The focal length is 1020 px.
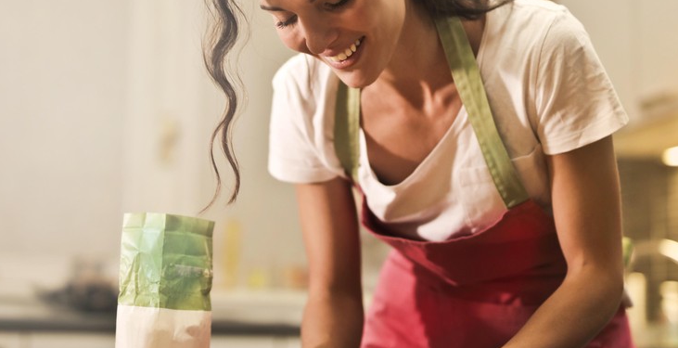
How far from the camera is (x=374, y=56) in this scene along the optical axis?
1.17m

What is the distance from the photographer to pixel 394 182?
4.43 ft

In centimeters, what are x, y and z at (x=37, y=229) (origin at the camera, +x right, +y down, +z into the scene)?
(-96, 18, 324)

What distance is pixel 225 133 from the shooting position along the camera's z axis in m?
1.22

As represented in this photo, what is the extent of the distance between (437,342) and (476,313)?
0.07m

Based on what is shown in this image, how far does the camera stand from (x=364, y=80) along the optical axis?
1179 mm

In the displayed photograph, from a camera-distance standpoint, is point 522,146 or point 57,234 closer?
point 522,146

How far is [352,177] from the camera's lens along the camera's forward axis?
1.38 meters

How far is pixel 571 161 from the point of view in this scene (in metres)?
1.19

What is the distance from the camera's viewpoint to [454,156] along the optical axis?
1.29m

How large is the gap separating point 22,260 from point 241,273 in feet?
2.32

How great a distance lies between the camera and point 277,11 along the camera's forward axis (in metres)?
1.13

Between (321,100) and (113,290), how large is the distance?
1.70 metres

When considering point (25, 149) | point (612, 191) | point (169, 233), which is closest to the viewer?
point (169, 233)

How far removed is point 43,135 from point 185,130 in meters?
0.46

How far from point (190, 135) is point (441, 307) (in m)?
2.11

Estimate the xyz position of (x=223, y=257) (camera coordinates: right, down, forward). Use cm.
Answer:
(-38, 28, 338)

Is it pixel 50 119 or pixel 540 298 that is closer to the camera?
pixel 540 298

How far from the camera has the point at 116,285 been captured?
2875 mm

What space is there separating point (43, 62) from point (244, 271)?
945 mm

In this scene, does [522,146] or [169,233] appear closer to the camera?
[169,233]

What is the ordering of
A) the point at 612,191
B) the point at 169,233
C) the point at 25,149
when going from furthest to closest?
the point at 25,149 → the point at 612,191 → the point at 169,233

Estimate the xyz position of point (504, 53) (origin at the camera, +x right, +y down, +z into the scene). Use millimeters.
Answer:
(197, -144, 1231)
